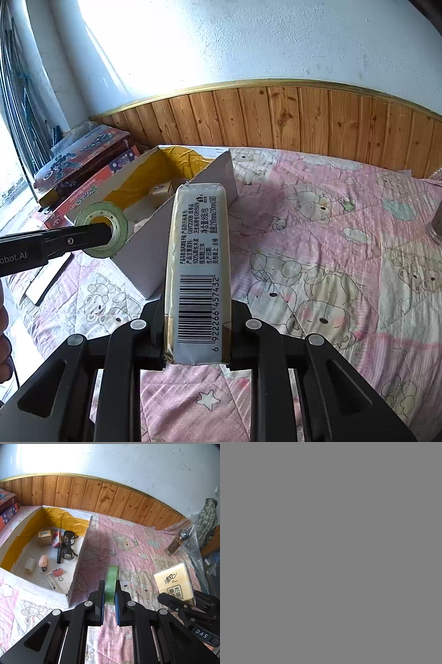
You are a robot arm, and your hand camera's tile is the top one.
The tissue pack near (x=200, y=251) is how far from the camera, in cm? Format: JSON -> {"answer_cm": 8.7}
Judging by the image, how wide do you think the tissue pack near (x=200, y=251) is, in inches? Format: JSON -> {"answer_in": 1.0}
